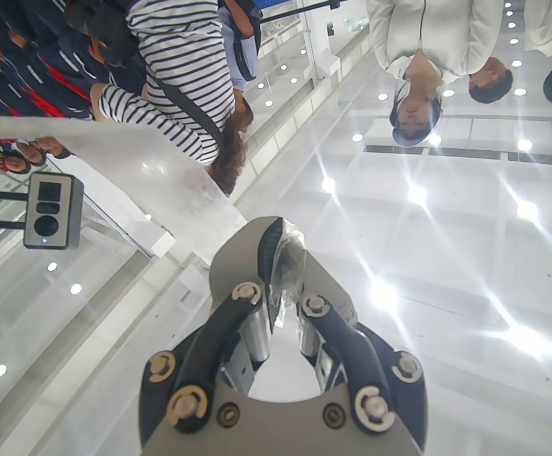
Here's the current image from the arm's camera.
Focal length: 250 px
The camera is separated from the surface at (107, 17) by 58.0 centimetres.
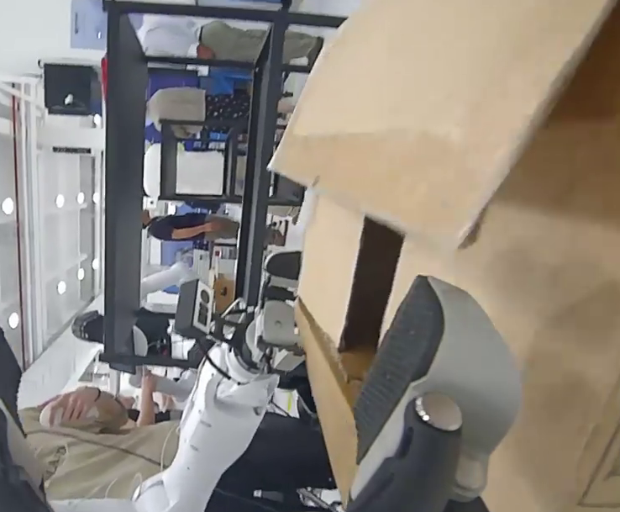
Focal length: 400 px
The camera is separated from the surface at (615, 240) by 12.2 centimetres.
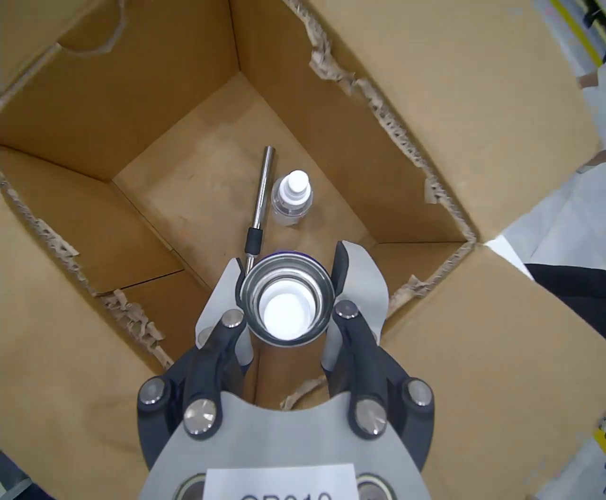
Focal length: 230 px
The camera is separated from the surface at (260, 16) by 17.5 centimetres.
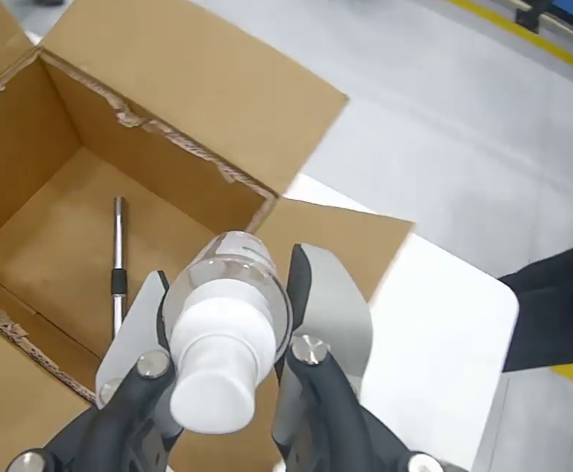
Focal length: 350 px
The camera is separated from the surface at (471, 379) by 46.7 centimetres.
